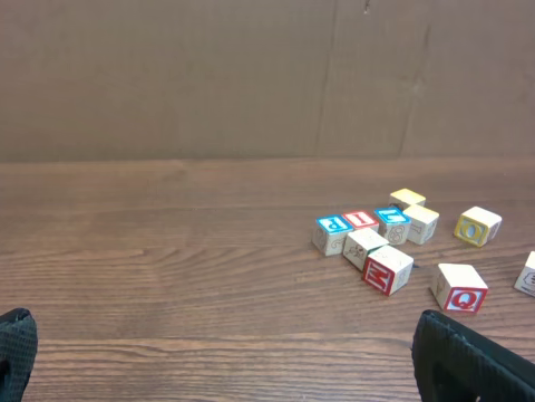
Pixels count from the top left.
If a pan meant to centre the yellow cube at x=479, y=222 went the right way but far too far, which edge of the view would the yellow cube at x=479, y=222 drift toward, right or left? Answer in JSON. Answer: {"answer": "left"}
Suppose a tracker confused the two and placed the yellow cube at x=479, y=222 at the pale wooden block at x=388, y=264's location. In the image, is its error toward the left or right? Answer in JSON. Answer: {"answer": "left"}
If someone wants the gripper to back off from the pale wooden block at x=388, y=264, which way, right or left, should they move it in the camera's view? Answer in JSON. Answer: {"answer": "left"}
